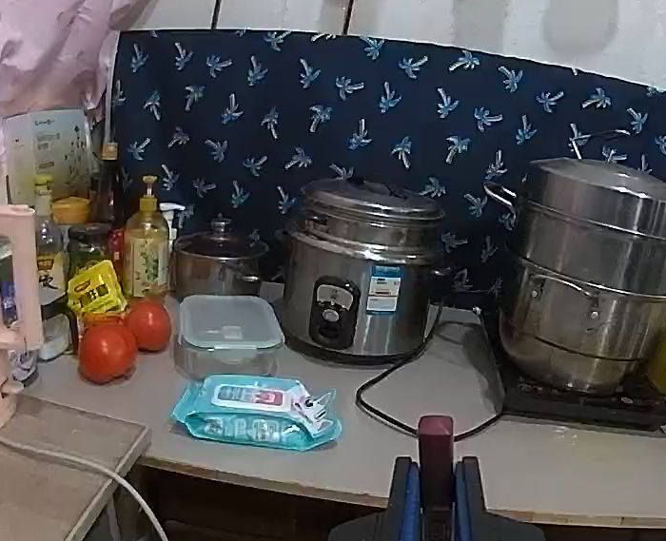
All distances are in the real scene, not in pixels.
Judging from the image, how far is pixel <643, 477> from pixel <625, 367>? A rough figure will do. 17 cm
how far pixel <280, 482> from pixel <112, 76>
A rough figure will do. 92 cm
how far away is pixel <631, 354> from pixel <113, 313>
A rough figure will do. 81 cm
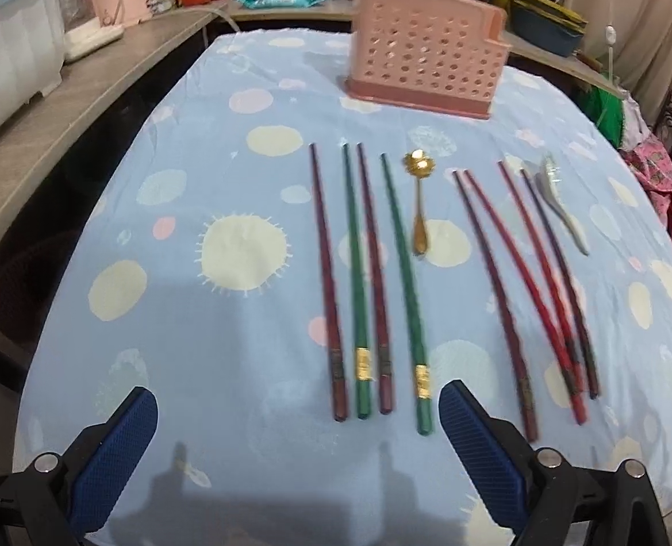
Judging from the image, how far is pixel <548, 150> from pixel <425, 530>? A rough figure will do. 43 cm
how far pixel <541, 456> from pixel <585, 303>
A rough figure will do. 23 cm
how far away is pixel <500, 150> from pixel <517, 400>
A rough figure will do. 27 cm
